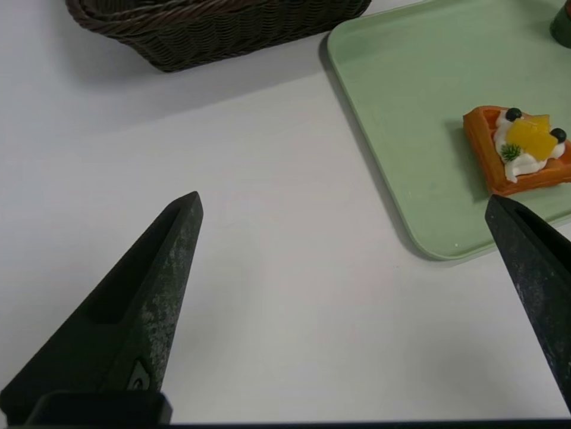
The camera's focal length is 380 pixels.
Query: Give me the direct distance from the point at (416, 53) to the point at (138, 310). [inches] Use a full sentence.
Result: distance from the point at (416, 53) to the point at (138, 310) is roughly 15.7 in
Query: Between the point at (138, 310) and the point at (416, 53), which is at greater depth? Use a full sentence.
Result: Comparing the point at (416, 53) and the point at (138, 310), the more distant object is the point at (416, 53).
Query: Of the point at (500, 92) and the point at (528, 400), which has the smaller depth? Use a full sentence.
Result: The point at (500, 92) and the point at (528, 400) differ in depth, and the closer of them is the point at (528, 400).
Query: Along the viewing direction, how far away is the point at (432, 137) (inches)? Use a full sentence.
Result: The scene depth at the point at (432, 137) is 14.0 in.
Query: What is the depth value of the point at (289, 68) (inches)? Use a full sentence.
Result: The distance from the camera to the point at (289, 68) comes out to 15.5 in.
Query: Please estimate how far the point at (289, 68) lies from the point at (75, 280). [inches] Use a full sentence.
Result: Taking depth into account, the point at (289, 68) and the point at (75, 280) are 11.0 in apart.
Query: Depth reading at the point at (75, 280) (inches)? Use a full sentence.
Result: The estimated depth of the point at (75, 280) from the camera is 13.1 in.
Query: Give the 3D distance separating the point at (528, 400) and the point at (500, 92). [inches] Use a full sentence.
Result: distance from the point at (528, 400) to the point at (500, 92) is roughly 11.2 in
